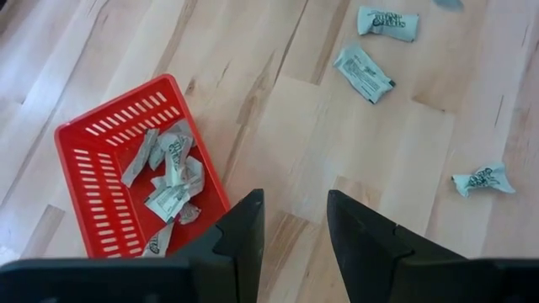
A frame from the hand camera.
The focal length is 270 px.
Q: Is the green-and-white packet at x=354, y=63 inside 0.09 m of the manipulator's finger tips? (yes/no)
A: No
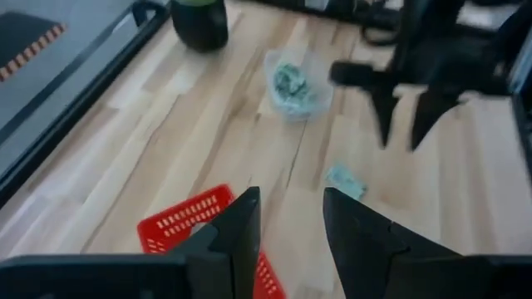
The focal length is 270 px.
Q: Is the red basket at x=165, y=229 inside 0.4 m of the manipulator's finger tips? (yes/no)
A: Yes
